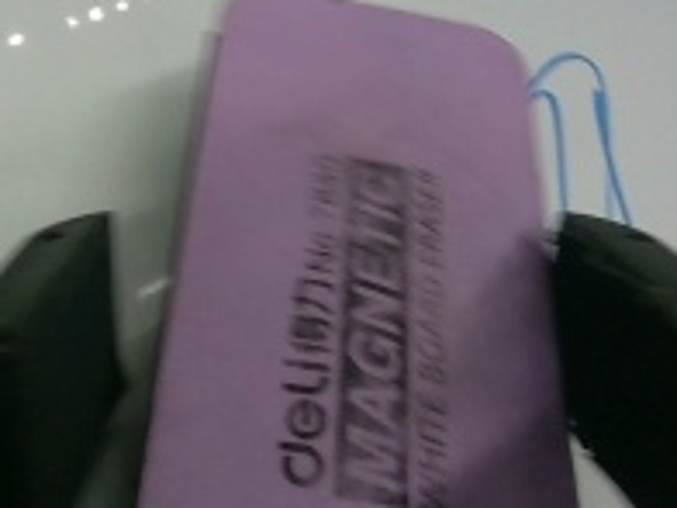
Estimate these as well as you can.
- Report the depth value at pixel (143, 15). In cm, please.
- about 14.7 centimeters
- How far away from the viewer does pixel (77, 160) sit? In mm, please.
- about 127 millimeters
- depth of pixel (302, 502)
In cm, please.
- about 7.5 centimeters
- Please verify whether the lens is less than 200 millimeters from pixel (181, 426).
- yes
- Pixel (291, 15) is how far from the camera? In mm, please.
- about 103 millimeters
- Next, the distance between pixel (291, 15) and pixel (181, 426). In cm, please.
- about 5.8 centimeters
